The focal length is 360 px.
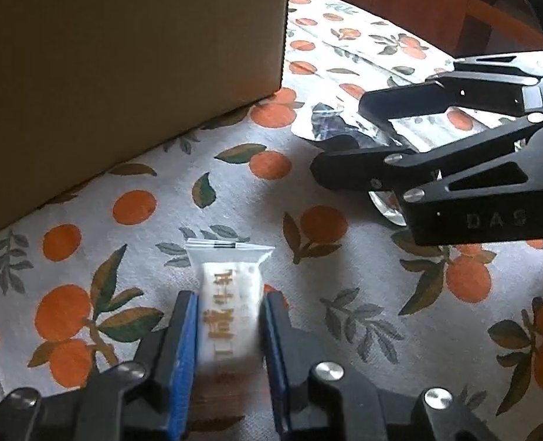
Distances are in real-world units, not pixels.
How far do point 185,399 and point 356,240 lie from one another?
0.336 feet

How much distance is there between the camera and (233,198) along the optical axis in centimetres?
16.7

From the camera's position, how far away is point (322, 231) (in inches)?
6.27

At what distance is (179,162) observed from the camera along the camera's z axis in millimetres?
178

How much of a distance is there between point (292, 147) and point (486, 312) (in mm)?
129

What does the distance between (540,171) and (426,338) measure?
0.258 feet

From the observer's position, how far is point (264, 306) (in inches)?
4.63

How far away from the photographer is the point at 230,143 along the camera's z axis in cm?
18.9

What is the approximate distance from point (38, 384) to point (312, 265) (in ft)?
0.398

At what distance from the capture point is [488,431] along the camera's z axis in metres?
0.057

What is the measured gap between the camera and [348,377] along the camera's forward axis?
0.256ft

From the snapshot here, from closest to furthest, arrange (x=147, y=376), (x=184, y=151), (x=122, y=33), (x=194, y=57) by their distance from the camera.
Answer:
(x=147, y=376), (x=122, y=33), (x=194, y=57), (x=184, y=151)

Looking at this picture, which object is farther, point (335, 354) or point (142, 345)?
point (335, 354)

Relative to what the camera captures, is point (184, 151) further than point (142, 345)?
Yes

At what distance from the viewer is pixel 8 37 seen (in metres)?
0.089

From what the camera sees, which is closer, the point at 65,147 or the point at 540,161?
the point at 540,161

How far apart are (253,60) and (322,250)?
0.109 m

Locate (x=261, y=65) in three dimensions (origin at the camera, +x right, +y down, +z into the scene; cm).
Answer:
(-0.4, -8.7, 19.0)

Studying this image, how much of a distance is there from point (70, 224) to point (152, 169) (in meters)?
0.050

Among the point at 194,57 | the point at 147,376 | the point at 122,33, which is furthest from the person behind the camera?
the point at 194,57

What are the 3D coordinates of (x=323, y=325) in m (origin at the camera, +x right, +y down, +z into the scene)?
(0.021, 0.040, 0.133)

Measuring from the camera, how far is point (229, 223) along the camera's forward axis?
158mm

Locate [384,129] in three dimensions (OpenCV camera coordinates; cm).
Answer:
(6.3, -5.0, 18.8)
